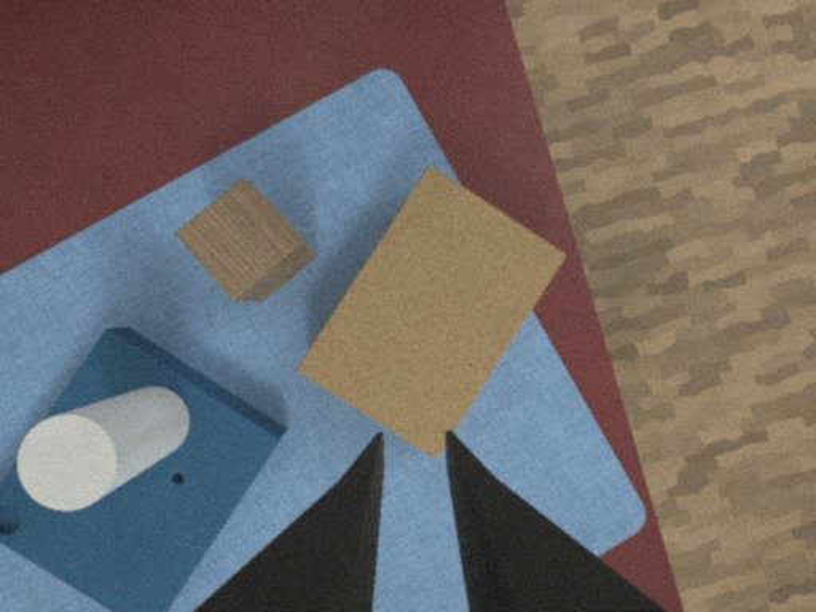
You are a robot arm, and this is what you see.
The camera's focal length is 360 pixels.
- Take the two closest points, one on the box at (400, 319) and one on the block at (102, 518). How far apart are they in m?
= 0.050
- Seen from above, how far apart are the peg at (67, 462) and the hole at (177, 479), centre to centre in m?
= 0.042
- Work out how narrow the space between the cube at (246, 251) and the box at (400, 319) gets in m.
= 0.037
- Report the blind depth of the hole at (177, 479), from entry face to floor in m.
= 0.007
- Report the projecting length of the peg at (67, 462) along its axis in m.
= 0.064
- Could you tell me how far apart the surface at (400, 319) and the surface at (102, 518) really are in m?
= 0.242
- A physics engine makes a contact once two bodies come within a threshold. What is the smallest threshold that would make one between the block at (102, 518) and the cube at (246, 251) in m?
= 0.069
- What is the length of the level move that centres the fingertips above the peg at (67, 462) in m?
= 0.173
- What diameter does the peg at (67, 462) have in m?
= 0.048
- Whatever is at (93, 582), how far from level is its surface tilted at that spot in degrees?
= 0
